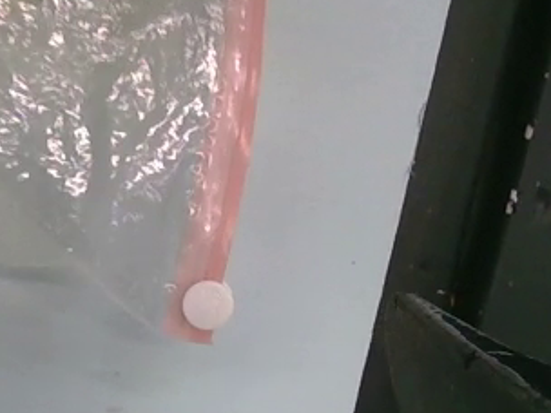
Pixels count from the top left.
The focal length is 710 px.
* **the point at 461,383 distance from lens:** 115mm.
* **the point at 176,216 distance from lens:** 259mm.
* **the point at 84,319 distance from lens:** 258mm.
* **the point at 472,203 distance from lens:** 286mm.
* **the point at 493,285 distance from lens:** 288mm.
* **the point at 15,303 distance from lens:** 251mm.
